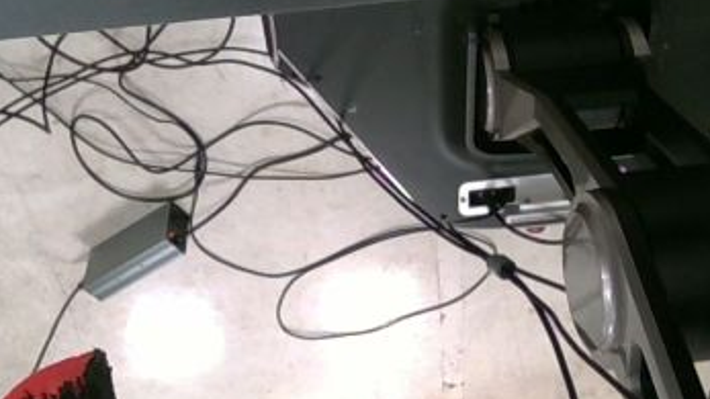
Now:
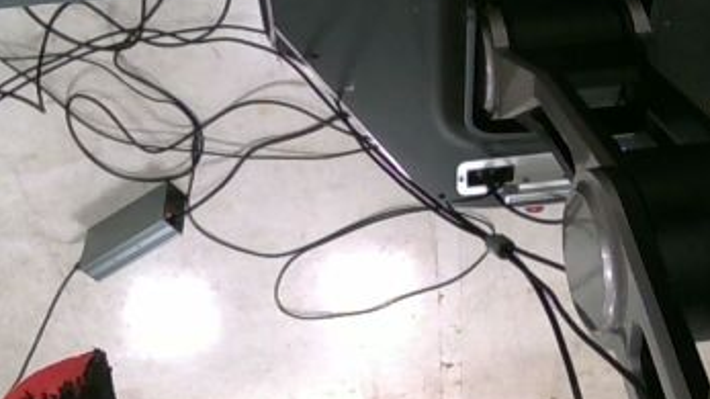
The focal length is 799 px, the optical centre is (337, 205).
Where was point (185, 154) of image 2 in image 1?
[188, 174]
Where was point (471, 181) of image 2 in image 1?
[473, 201]
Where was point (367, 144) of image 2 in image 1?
[369, 164]
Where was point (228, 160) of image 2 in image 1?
[231, 180]
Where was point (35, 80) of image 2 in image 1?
[41, 101]
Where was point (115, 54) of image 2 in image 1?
[120, 75]
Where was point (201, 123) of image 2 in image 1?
[204, 144]
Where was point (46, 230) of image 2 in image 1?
[49, 249]
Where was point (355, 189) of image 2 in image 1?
[357, 209]
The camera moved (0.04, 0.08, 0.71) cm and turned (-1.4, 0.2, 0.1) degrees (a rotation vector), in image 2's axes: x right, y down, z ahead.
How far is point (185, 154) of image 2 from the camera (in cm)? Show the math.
In image 1: (188, 174)
Lens distortion: small
Without the rotation = (188, 174) rotated by (1.4, -0.2, -0.1) degrees = (185, 155)
Parallax in y = 155 − 154 = 1 px, too small to triangulate
Depth ≈ 135.6 cm
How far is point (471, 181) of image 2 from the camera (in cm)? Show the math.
In image 1: (473, 201)
Lens distortion: small
Without the rotation = (473, 201) rotated by (1.4, -0.2, -0.1) degrees = (470, 181)
Parallax in x = 470 − 471 = -1 px, too small to triangulate
Depth ≈ 100.8 cm
